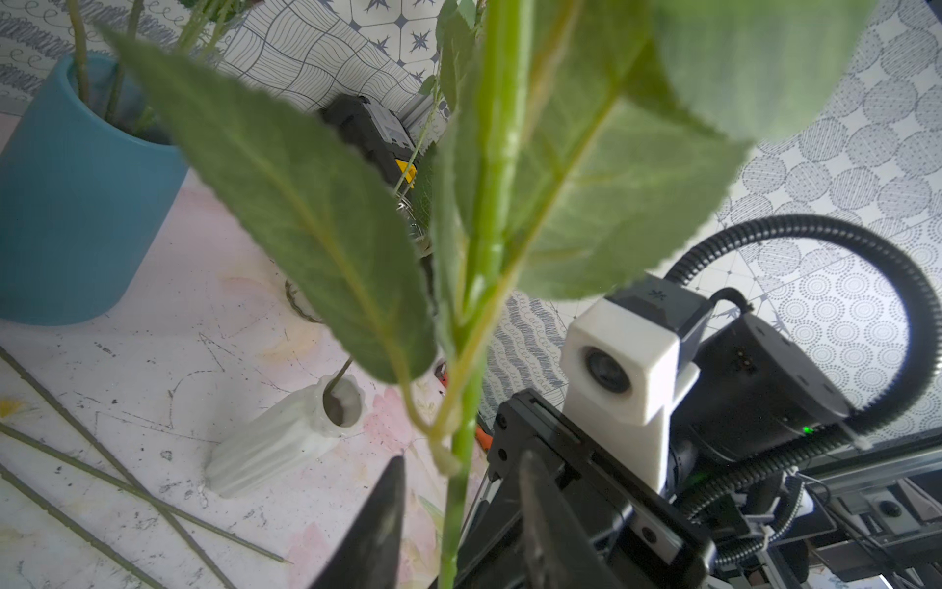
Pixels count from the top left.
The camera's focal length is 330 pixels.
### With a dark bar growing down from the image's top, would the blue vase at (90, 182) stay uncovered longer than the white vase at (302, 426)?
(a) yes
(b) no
(b)

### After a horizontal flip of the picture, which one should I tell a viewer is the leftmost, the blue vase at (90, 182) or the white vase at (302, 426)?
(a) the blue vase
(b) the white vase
(b)

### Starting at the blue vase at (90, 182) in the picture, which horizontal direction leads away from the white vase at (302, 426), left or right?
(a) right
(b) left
(b)

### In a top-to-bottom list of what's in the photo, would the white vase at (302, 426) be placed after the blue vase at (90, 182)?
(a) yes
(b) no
(a)

